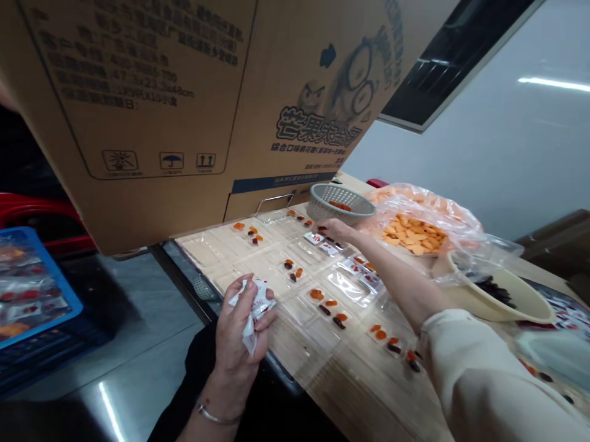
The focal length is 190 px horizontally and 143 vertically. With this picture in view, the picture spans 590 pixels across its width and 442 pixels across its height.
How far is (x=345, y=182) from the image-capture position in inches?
46.89

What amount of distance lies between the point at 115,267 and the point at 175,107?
116.7cm

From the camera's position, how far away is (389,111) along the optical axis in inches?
77.40

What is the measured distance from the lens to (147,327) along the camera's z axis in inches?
29.38

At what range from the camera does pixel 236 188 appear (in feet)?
1.329

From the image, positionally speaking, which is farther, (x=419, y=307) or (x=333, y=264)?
(x=333, y=264)

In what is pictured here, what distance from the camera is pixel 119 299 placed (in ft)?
2.676

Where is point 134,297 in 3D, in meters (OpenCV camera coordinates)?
(-0.734, 0.463, 0.830)

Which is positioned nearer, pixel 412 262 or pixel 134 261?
pixel 412 262

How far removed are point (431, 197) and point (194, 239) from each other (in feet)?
2.620

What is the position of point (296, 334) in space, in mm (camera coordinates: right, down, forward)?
(3, 244, 304)

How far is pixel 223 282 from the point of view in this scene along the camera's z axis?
0.344 metres

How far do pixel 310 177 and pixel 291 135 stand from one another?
22.6cm

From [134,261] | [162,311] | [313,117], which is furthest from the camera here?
[134,261]

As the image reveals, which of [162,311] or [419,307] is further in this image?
[162,311]

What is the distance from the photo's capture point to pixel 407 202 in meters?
0.618

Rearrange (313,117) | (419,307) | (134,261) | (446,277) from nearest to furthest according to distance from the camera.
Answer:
1. (419,307)
2. (313,117)
3. (446,277)
4. (134,261)

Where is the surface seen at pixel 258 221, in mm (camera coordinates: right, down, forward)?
(-107, 0, 553)

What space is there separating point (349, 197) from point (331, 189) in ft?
0.267

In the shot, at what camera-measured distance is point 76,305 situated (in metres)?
0.457

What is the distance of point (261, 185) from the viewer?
0.458 metres

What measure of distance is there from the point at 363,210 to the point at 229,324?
625 millimetres

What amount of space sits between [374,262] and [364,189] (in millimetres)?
856
